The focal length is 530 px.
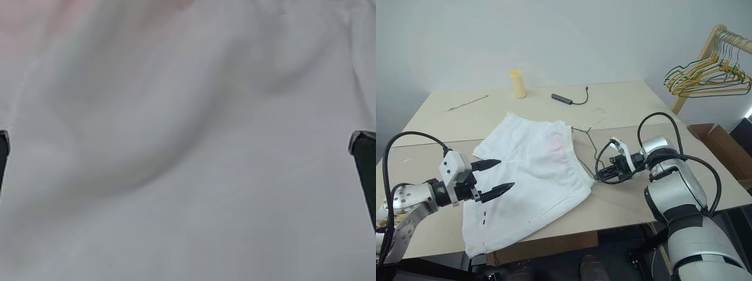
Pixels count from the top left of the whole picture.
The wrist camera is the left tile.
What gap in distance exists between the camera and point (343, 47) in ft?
0.88

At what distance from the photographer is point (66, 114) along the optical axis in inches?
8.89

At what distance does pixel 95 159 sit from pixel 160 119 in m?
0.03

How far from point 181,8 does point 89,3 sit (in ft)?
0.16

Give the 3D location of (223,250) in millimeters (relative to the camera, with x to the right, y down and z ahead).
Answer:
(13, 41, 202)

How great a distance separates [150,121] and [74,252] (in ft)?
0.21

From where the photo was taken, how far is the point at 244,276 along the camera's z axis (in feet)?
0.64

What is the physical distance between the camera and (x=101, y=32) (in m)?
0.25

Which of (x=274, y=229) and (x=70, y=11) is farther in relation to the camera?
(x=70, y=11)

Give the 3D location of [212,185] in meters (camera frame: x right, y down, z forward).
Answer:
(0.010, 0.018, 0.221)

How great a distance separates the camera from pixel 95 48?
248 millimetres

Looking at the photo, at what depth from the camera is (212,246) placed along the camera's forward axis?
0.668ft

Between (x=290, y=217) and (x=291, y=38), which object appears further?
(x=291, y=38)

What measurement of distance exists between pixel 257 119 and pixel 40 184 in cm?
10.0

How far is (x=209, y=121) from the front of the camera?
0.24m

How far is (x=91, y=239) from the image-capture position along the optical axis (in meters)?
0.20
